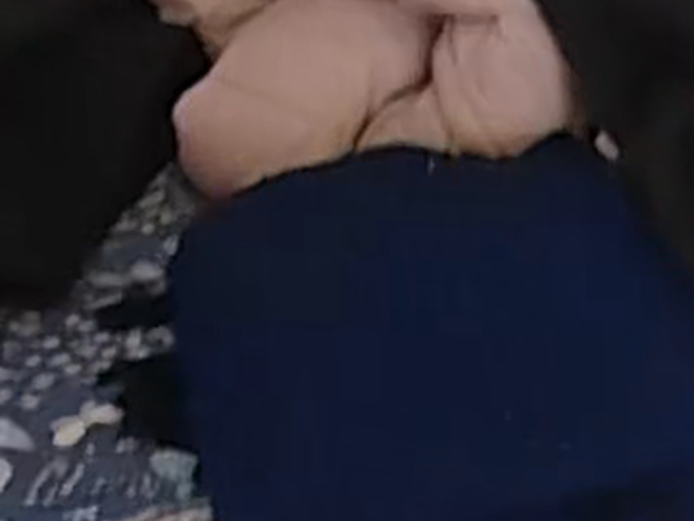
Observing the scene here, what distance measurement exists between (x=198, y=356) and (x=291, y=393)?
50 mm

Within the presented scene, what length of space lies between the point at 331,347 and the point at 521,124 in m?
0.137

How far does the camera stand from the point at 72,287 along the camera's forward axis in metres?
0.611

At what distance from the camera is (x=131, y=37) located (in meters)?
0.692

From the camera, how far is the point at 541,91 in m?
0.559

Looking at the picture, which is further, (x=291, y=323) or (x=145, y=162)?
(x=145, y=162)

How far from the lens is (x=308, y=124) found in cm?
61.0

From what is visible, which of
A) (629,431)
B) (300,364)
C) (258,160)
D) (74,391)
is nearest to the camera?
(629,431)

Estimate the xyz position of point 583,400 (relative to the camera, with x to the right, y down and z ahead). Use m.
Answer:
(0.076, 0.045, 0.450)

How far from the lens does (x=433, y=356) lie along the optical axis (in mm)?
475

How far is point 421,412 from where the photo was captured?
1.510 feet

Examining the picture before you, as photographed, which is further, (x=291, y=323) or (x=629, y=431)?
(x=291, y=323)

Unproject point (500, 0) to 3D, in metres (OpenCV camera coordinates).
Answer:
(0.060, -0.101, 0.553)

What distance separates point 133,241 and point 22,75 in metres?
0.089

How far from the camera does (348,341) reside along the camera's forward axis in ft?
1.598

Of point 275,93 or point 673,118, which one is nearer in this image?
point 673,118

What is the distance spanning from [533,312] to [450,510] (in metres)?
0.081

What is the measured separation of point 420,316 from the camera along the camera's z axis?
48.9 centimetres

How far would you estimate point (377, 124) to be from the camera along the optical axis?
0.611 meters

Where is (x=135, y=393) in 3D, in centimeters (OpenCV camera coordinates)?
(-7.9, 5.0, 54.0)

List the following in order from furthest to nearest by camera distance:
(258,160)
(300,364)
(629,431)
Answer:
(258,160), (300,364), (629,431)

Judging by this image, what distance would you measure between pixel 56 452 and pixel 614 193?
22.1 centimetres

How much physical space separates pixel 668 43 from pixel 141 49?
29.0 centimetres
